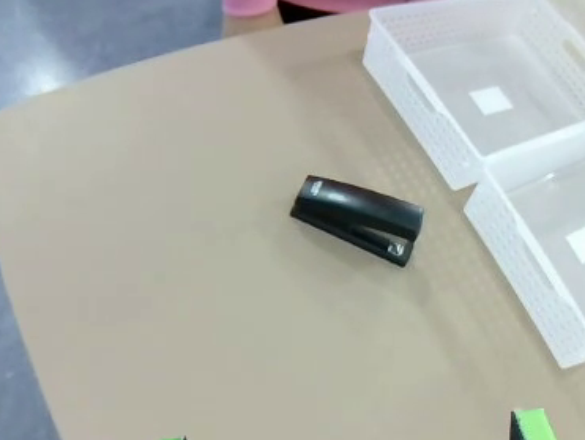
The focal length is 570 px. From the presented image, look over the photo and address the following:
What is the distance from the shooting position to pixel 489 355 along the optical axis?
503 millimetres

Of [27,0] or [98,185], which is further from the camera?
[27,0]

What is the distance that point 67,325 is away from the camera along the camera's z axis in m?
0.450

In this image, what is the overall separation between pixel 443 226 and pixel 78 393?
1.241 feet

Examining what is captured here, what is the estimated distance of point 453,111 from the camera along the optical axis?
2.122ft

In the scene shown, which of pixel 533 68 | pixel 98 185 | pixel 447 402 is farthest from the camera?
pixel 533 68

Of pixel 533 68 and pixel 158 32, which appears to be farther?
pixel 158 32

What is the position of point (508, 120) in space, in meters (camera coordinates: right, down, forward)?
(0.261, -0.125, 0.659)

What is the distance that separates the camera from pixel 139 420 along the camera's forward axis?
42.3 centimetres

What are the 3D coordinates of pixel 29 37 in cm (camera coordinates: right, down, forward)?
(-92.5, -66.7, 182.2)

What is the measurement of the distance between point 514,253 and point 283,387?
25.2 centimetres

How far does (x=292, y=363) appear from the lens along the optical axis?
46.8 centimetres

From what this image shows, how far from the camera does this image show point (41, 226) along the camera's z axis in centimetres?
49.0

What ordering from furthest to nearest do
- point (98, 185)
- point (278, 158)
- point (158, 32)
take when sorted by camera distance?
point (158, 32) → point (278, 158) → point (98, 185)

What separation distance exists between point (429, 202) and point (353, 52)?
0.213 metres

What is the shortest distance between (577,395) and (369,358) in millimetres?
221

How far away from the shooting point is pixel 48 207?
50.1cm

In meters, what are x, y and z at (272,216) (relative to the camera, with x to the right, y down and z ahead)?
(-0.019, -0.003, 0.535)

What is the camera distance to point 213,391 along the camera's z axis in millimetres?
445

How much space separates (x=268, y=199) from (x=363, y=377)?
0.188m

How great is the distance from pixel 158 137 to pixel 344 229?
0.671 ft

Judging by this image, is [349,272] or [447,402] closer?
[447,402]

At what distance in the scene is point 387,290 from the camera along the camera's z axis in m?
0.517
